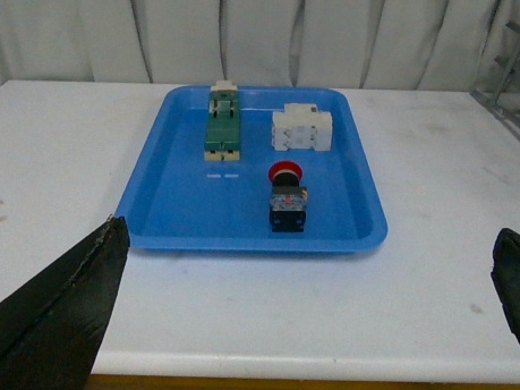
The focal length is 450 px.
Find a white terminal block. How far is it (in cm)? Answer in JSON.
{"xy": [301, 127], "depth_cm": 57.5}
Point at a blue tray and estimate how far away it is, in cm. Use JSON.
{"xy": [190, 202], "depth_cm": 49.8}
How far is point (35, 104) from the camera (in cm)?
68.3
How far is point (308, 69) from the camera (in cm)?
72.2
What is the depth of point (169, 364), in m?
0.343
